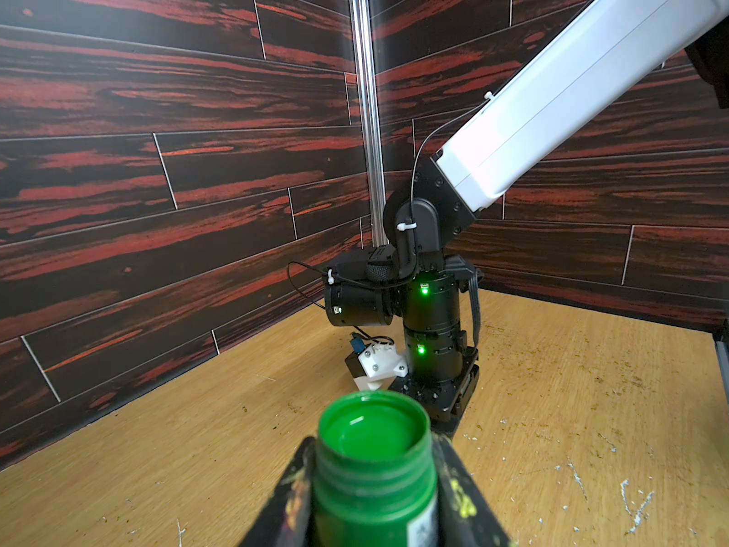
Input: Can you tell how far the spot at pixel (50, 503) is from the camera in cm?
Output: roughly 35.1 centimeters
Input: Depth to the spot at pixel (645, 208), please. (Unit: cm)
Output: roughly 51.4 centimeters
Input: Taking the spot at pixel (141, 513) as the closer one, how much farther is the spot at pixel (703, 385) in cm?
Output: roughly 5.8 centimeters
